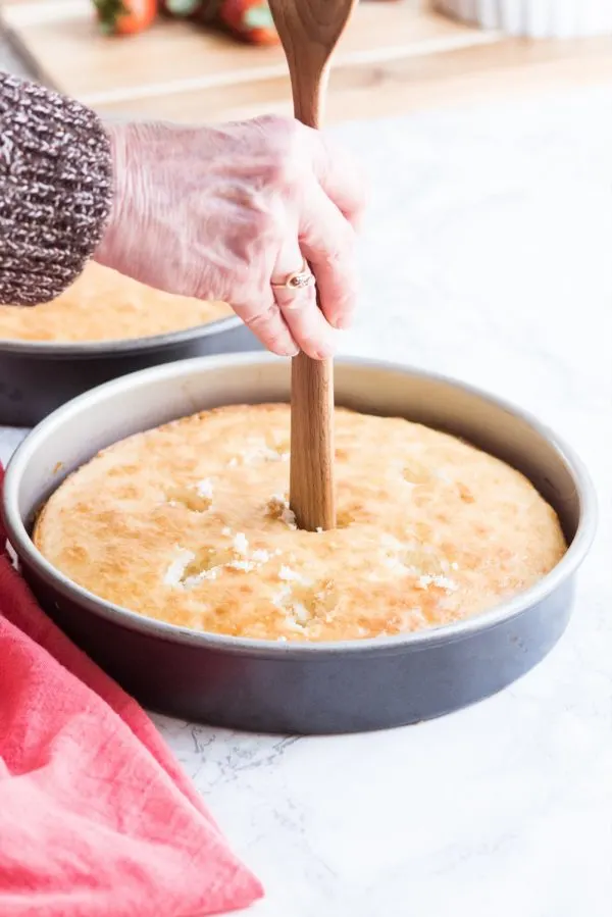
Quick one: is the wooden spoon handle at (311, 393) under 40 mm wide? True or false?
true
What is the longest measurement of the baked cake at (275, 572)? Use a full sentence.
Along its longest axis, the baked cake at (275, 572) measures 213 mm.
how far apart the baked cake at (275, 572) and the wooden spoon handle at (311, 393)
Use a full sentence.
The straight-line distance between the baked cake at (275, 572) and the wooden spoon handle at (311, 393) is 73 mm.
